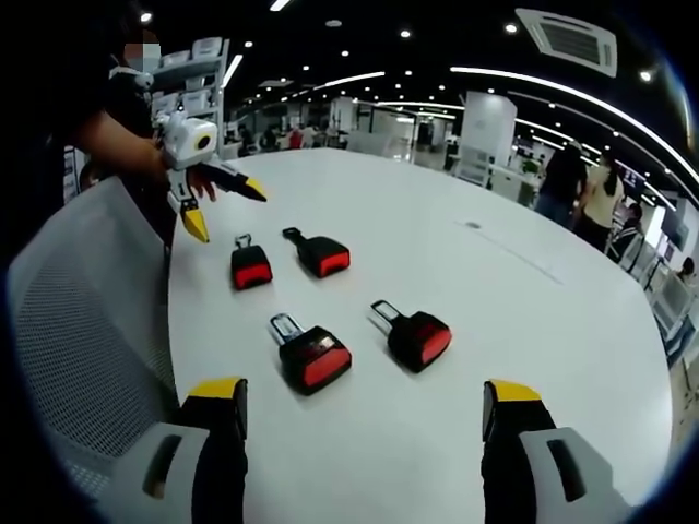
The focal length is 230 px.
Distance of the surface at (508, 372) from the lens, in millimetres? approx. 187 mm
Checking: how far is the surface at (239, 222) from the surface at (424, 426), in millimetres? approx. 464 mm
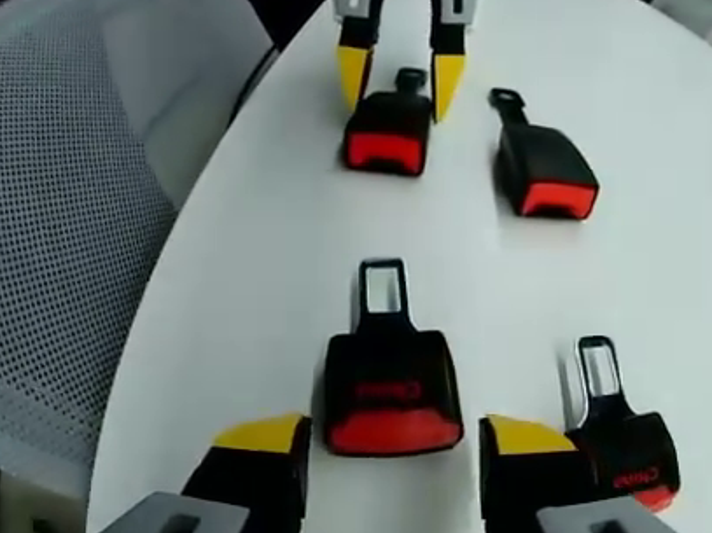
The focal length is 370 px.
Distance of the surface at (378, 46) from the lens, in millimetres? approx. 355 mm
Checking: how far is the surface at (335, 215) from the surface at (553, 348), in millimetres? approx. 134 mm
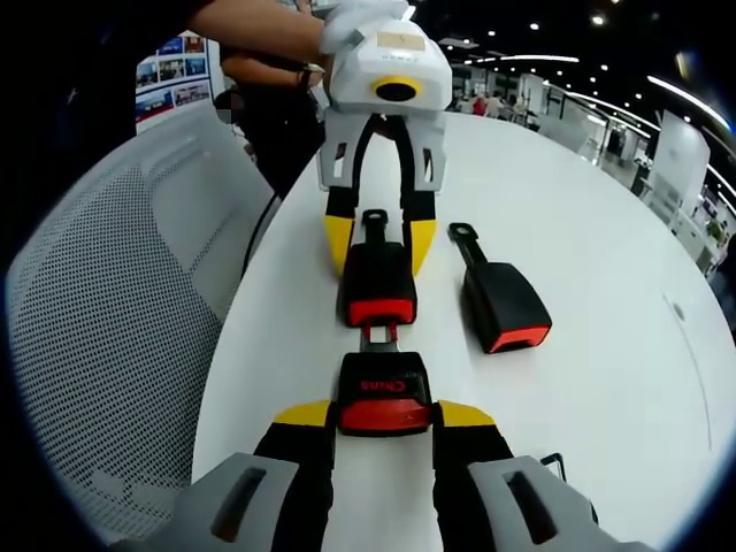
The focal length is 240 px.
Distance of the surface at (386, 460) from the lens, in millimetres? approx. 112 mm
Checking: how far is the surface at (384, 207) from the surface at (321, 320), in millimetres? approx. 175 mm
